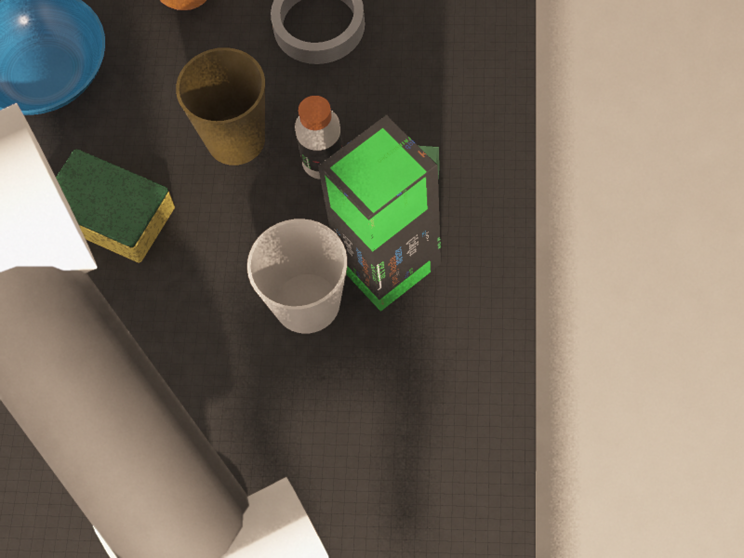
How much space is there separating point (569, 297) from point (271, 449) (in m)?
0.99

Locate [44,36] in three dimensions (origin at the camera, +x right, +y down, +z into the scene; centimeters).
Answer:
(-34.2, -25.3, 146.5)

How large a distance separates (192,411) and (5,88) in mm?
410

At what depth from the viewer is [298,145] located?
1.34 metres

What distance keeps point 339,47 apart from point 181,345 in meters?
0.35

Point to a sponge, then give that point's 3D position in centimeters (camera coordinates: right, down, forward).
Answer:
[114, 205], at (-24.5, -7.0, 133.7)

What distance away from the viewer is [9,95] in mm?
1436

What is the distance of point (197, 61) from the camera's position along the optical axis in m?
1.33

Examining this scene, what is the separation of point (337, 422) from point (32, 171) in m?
0.67

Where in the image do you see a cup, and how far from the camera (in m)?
(299, 273), 1.332 m

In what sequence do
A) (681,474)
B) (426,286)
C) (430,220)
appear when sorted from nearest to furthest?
(430,220), (426,286), (681,474)

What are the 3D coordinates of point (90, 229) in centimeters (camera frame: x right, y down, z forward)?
(-26.7, -4.7, 133.1)

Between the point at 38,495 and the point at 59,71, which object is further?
the point at 59,71

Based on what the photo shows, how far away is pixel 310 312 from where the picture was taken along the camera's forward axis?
1245 millimetres

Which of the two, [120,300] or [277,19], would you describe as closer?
[120,300]

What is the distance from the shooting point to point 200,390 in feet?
4.25

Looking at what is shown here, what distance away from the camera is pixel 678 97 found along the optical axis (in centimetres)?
230.4

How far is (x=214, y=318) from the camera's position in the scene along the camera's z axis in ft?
4.34

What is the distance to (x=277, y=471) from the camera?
1.26 m
